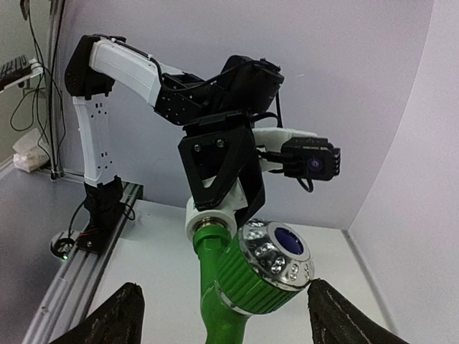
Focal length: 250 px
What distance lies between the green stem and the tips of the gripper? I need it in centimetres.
2.4 cm

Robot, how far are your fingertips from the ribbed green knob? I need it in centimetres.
2.2 cm

